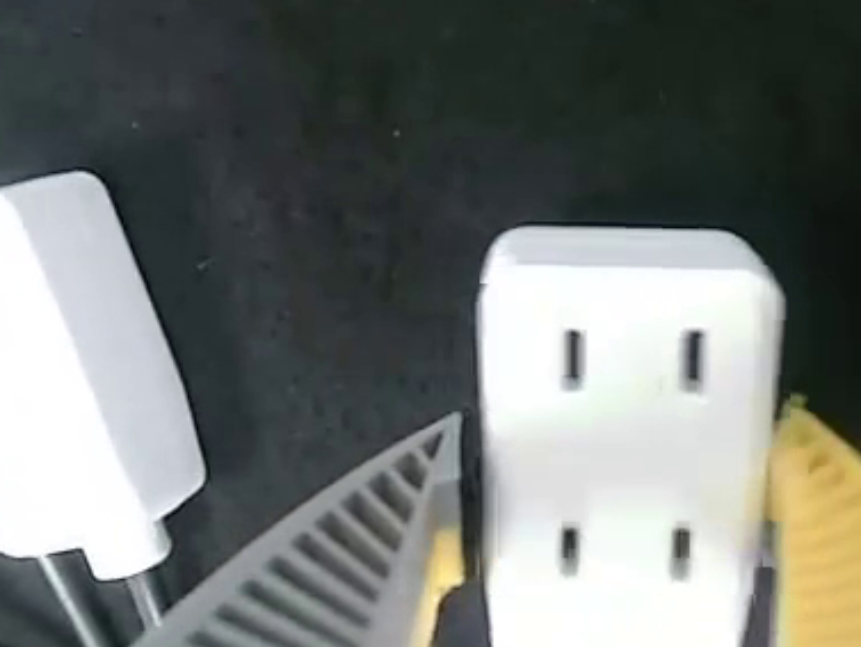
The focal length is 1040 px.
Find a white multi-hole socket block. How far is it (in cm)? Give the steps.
Location: (626, 341)
Edge pixels: (485, 469), (761, 469)
Size in the image = 761 − 485 = 276 px
Actual size ≈ 3.1 cm
Depth = focal length × actual size / size in the image = 1040 × 3.1 / 276 = 11.7 cm
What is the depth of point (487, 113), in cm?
13.3
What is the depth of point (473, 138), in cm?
13.4
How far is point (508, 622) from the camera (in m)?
0.124
